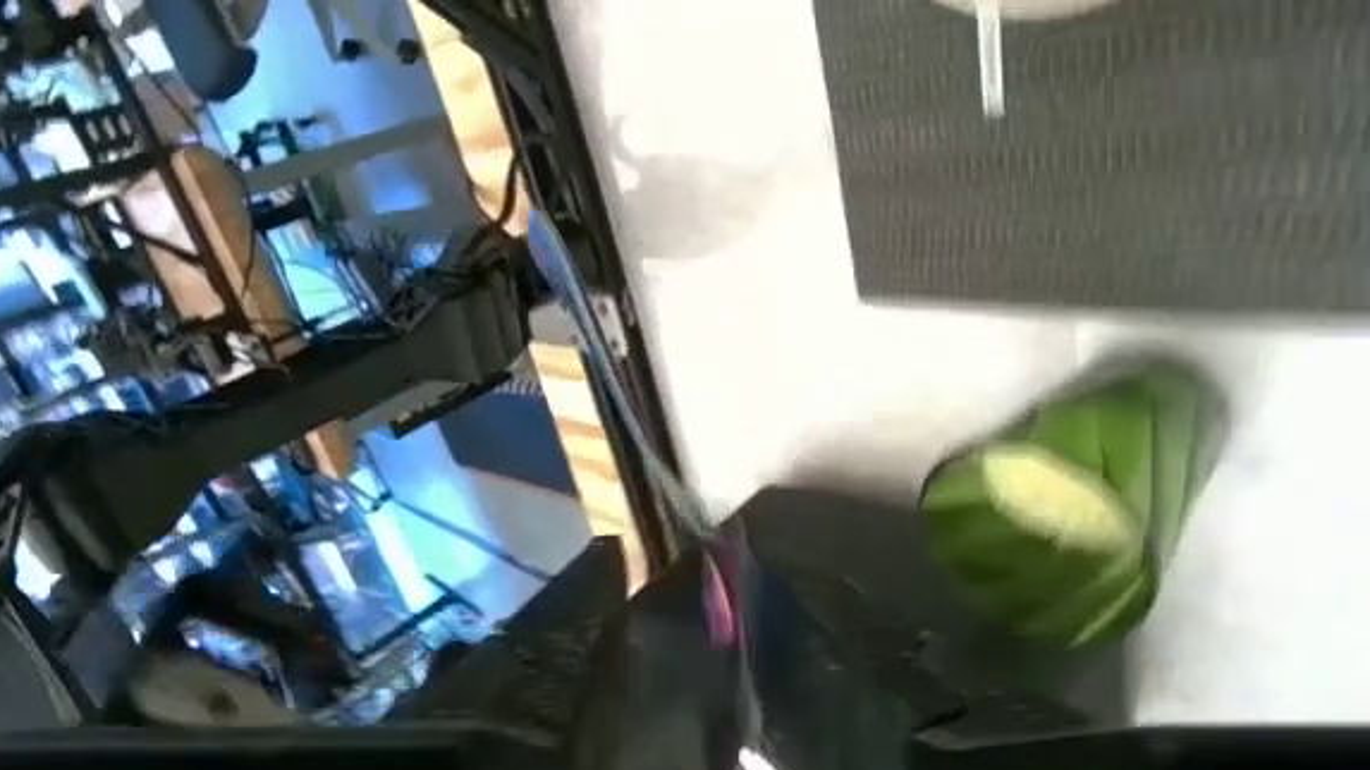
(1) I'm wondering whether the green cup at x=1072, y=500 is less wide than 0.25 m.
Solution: Yes.
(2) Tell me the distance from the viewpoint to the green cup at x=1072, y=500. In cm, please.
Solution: Roughly 29.2 cm from the viewpoint.
